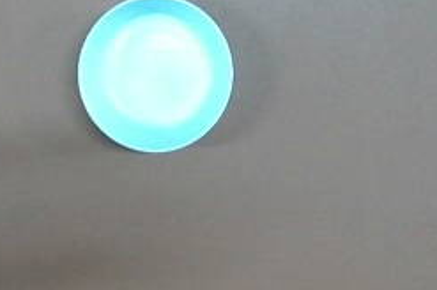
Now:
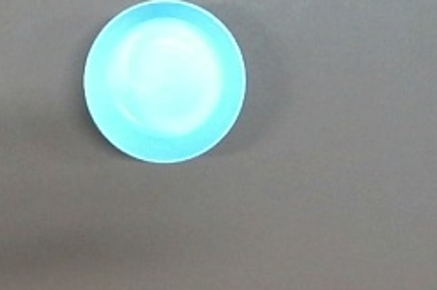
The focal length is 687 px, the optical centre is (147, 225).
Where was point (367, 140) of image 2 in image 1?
[351, 130]
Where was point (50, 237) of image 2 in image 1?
[46, 228]
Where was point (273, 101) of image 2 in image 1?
[260, 93]
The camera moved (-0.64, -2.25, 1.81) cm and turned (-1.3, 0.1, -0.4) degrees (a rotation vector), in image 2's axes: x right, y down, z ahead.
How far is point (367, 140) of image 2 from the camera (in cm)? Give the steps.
Same point in image 1: (351, 130)
Lens distortion: small
Corrected for the turn = (351, 130) rotated by (1.3, -0.1, 0.4) degrees = (351, 116)
Parallax in y = 116 - 140 = -24 px
Pixels from centre = 116 - 225 = -109 px
Depth = (focal length * move down - pixels from centre * move ahead) / parallax = (687 * (-2.25) - (-109) * 1.81) / (-24) = (-1545.75 - (-197.29)) / (-24) = -1348.46 / (-24) = 56.2 cm
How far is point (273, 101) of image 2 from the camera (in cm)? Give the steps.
Same point in image 1: (260, 93)
Lens distortion: small
Corrected for the turn = (260, 93) rotated by (1.3, -0.1, 0.4) degrees = (260, 78)
Parallax in y = 78 - 101 = -23 px
Pixels from centre = 78 - 225 = -147 px
Depth = (focal length * move down - pixels from centre * move ahead) / parallax = (687 * (-2.25) - (-147) * 1.81) / (-23) = (-1545.75 - (-266.07)) / (-23) = -1279.68 / (-23) = 55.6 cm
